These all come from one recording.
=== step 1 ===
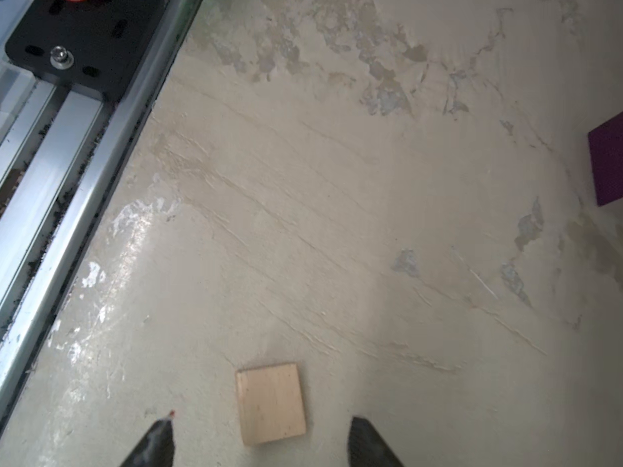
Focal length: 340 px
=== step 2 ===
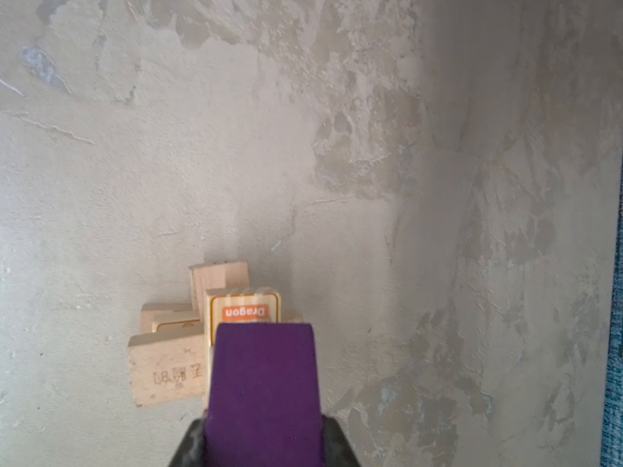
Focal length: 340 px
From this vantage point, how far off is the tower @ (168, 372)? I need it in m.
0.128
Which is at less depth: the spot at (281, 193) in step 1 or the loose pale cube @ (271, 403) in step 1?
loose pale cube @ (271, 403) in step 1
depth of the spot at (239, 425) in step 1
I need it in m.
0.161
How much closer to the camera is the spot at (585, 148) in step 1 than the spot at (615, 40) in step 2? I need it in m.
0.055
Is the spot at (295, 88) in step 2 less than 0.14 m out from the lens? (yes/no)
No.
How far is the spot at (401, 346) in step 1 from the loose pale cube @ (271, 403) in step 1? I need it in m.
0.083
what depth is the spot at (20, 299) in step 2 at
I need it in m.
0.161
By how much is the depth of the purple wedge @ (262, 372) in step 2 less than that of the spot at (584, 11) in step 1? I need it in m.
0.250
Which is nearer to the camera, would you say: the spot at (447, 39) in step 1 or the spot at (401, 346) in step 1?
spot at (401, 346) in step 1
